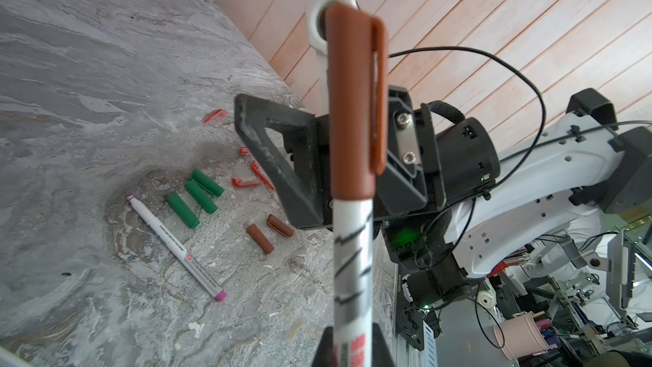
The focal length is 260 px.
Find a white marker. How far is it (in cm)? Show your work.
Position in the image: (209, 283)
Opposite edges: (128, 195), (224, 299)
Span in pixels = sqrt((224 - 128)^2 + (299 - 195)^2) = 142 px
Physical span ≈ 13.0 cm
Depth = focal length * physical span / span in pixels = 260 * 13.0 / 142 = 23.8 cm
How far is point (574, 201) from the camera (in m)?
0.31
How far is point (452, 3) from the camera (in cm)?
56.0
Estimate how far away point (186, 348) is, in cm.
22.3
